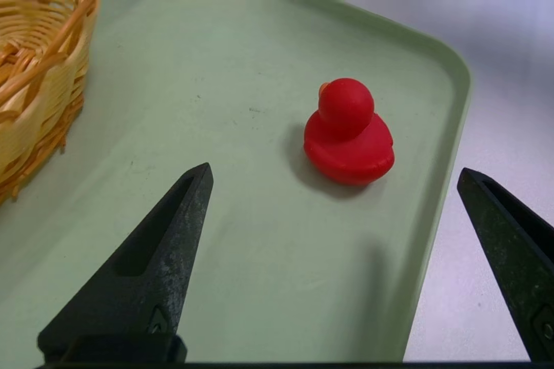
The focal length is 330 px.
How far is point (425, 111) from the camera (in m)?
0.205
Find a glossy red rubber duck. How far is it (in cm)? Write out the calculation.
Position in the image: (348, 135)
Edges: (320, 87), (368, 183)
Apparent span = √((368 - 320)² + (183 - 87)²) = 107 px
Actual span ≈ 5.1 cm
Distance from the camera = focal length × actual span / apparent span = 330 × 5.1 / 107 = 15.7 cm
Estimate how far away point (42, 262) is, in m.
0.139
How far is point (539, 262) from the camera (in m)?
0.078
